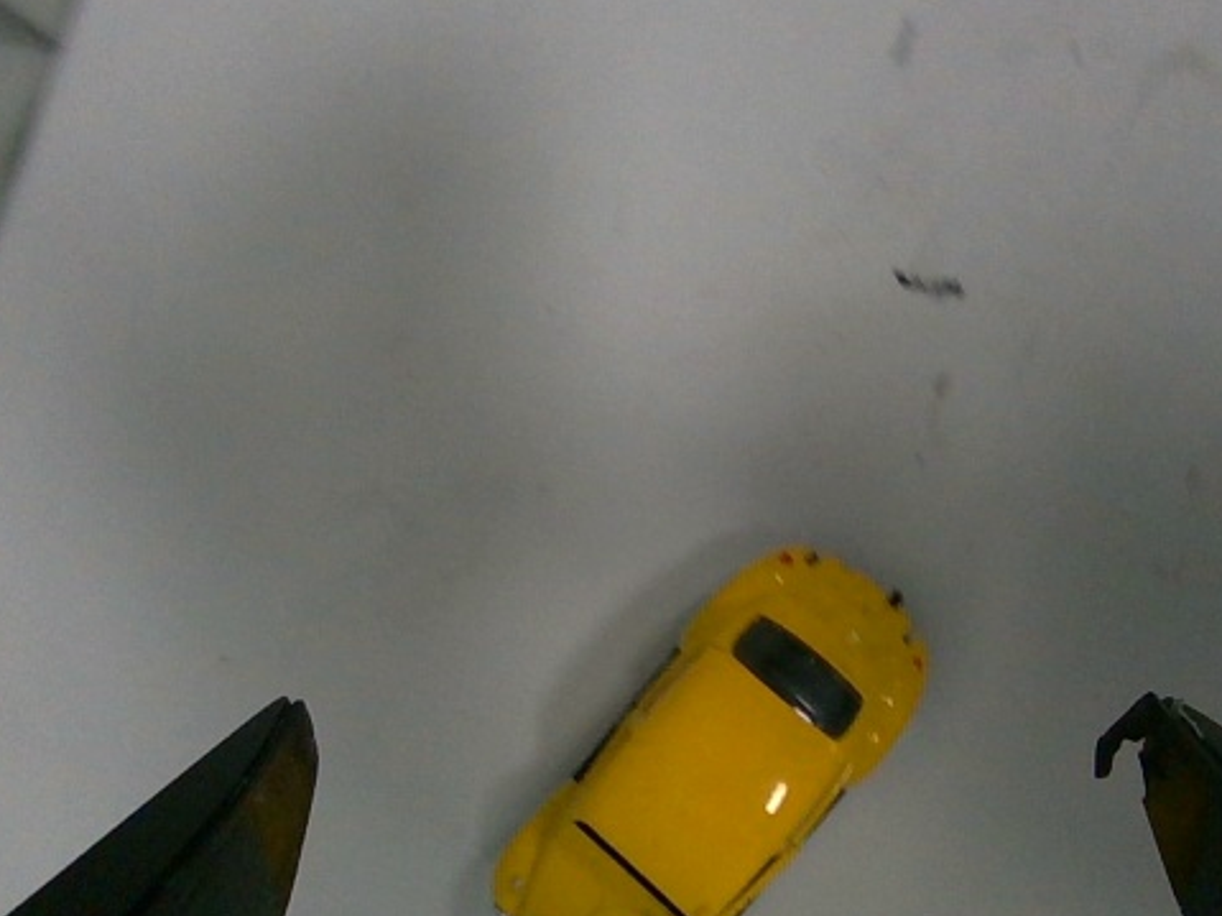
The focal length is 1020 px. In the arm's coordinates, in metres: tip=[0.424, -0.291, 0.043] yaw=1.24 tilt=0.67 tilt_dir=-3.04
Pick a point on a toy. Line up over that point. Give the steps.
Toy: at (718, 787)
Where the gripper would land: (808, 646)
Gap right in the image ≈ -0.015 m
Gap up in the image ≈ -0.025 m
Image right, in the arm's axes = (cos(yaw), sin(yaw)) = (cos(1.24), sin(1.24)) = (0.325, 0.946)
Image up, in the arm's axes = (-sin(yaw), cos(yaw)) = (-0.946, 0.325)
Move = gap right * image right + gap up * image up = -0.015 * (0.325, 0.946) + (-0.025) * (-0.946, 0.325) = (0.019, -0.022) m
New position = tip + move = (0.424, -0.291) + (0.019, -0.022) = (0.443, -0.313) m
Distance to move = sqrt(0.019^2 + (-0.022)^2) = 0.029 m
Lined up already (within 0.02 m)? 0.029 >= 0.02, so no
